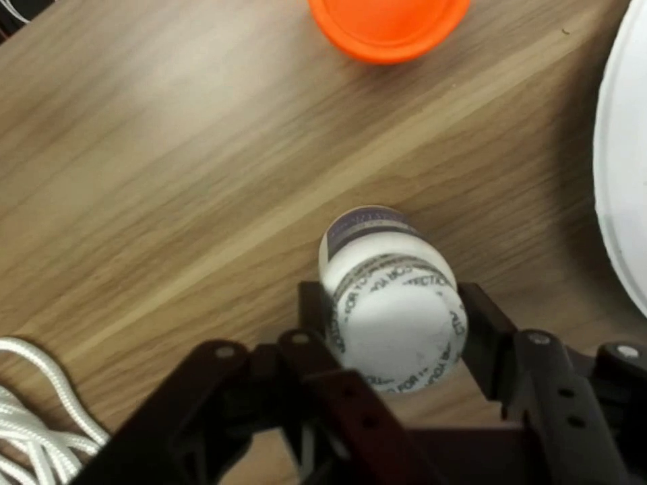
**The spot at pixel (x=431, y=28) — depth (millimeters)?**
Maybe 151 mm.

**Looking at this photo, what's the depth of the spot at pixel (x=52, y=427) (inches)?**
9.8 in.

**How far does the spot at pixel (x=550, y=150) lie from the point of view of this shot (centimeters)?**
Somewhere near 21.3 cm.

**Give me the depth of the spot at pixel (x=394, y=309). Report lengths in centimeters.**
It's roughly 14.1 cm from the lens.

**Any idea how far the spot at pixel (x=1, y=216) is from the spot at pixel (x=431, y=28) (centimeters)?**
The distance is about 20.1 cm.

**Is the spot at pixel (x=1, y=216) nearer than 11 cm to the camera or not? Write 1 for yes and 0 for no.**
0

